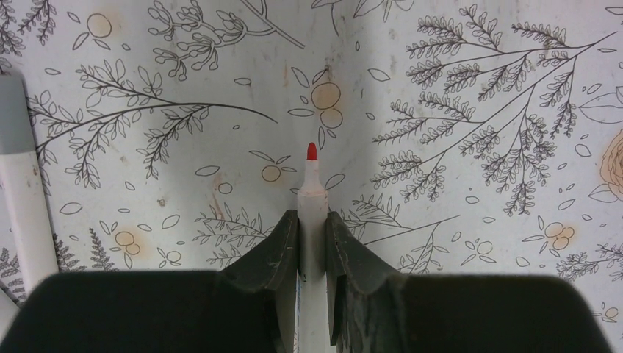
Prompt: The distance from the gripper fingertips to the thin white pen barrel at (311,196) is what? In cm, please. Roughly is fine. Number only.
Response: 2

